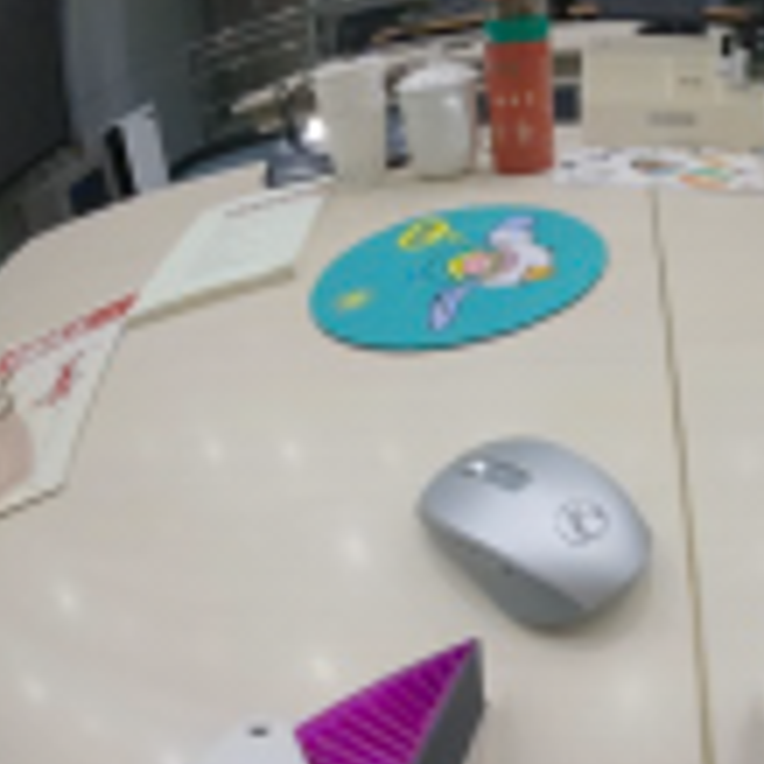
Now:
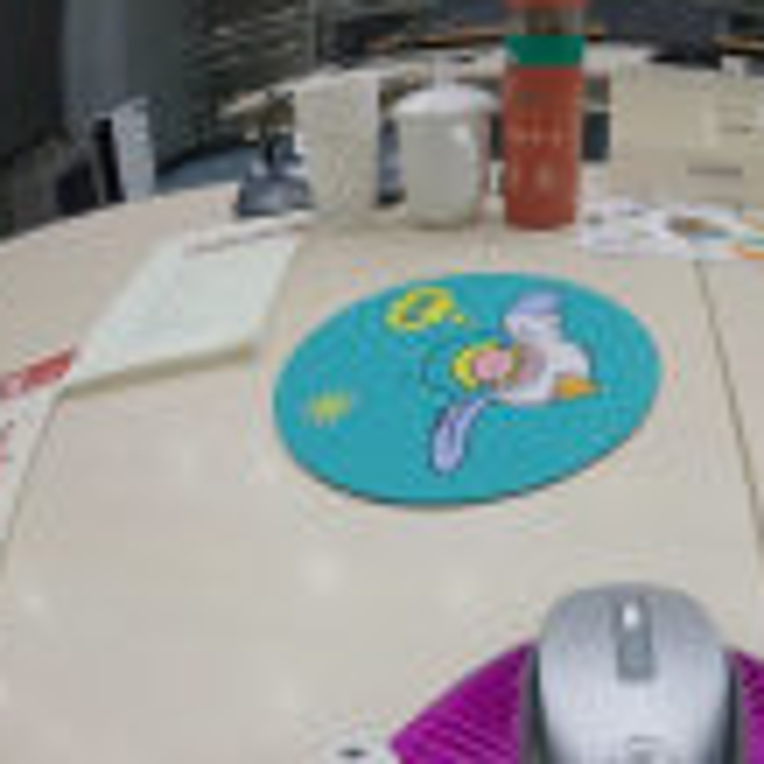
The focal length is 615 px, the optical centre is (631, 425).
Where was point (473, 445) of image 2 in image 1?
[461, 312]
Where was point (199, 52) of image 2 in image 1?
[203, 56]
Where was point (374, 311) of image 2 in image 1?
[387, 239]
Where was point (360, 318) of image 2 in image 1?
[376, 244]
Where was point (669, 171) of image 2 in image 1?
[633, 123]
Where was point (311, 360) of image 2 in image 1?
[339, 272]
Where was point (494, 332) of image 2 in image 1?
[480, 244]
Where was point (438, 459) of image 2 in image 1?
[435, 322]
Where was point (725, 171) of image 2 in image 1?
[681, 119]
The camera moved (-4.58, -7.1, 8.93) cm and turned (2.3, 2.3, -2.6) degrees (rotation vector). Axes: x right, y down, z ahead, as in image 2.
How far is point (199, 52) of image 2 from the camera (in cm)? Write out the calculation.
Same point in image 1: (203, 56)
Lens distortion: too large to triangulate
Estimated depth ≈ 341.5 cm
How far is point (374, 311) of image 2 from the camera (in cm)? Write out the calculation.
Same point in image 1: (387, 239)
Lens distortion: too large to triangulate
Estimated depth ≈ 37.4 cm
